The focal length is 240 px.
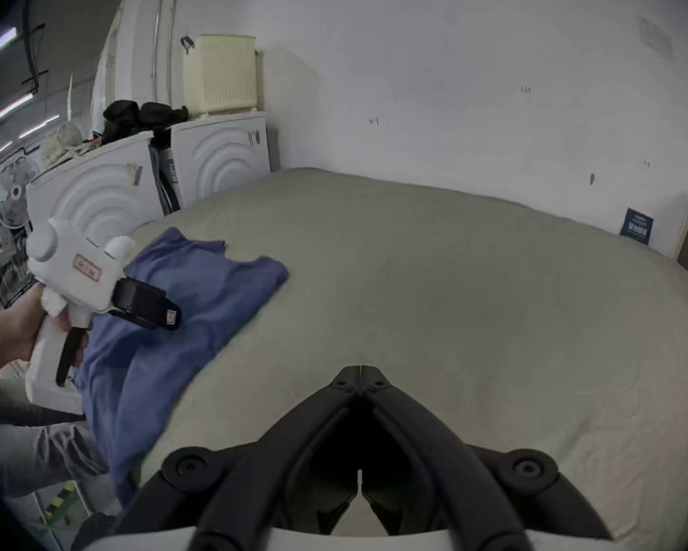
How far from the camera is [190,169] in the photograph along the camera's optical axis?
864 mm

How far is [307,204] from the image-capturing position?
0.708 metres

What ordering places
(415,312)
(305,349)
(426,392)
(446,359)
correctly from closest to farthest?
(426,392) < (446,359) < (305,349) < (415,312)

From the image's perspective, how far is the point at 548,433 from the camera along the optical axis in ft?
0.501

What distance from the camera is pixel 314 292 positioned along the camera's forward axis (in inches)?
14.29

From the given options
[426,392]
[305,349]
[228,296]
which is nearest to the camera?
[426,392]

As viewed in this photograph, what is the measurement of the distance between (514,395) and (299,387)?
228 mm

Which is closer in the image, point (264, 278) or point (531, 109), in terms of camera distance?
point (264, 278)

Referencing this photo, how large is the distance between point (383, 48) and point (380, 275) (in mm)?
1032

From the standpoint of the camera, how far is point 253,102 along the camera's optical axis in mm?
1107

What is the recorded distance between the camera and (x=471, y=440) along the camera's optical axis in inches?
6.77

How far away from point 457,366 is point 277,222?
51.6cm

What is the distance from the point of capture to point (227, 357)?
0.267 m

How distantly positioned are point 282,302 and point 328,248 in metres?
0.164

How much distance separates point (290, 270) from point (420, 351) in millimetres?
252

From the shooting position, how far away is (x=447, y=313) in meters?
0.312

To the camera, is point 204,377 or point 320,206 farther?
point 320,206

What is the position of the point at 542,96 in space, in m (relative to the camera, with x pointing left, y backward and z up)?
(-0.721, -0.525, 0.658)

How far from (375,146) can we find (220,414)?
1.122m

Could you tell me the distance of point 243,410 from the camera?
0.213m

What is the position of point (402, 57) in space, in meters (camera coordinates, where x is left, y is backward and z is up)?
(-0.226, -0.723, 0.902)

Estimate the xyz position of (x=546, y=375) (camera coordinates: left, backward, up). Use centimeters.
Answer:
(-23.6, -20.6, -12.4)

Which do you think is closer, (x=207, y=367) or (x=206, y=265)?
(x=207, y=367)
